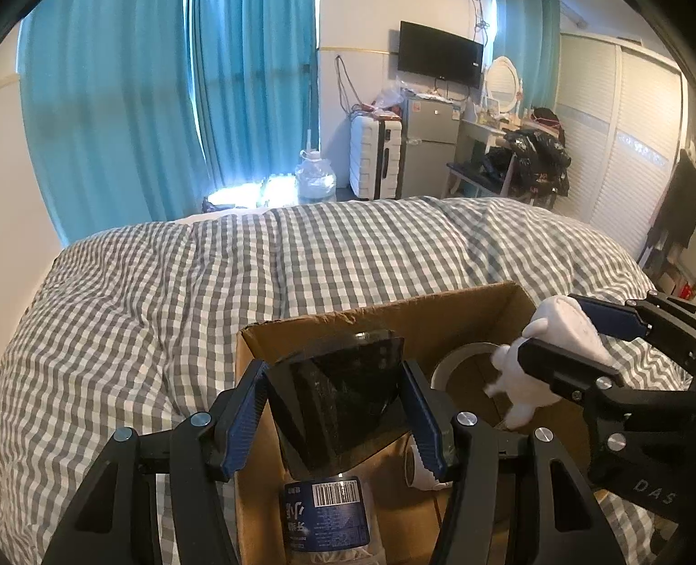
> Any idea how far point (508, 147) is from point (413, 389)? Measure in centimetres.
151.1 centimetres
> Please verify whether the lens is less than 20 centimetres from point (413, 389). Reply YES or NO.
YES
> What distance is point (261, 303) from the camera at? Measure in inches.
11.7 inches
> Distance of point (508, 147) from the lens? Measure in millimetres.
1141 millimetres
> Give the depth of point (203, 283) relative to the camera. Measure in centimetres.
31.6 centimetres
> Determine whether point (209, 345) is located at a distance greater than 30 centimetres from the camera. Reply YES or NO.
NO
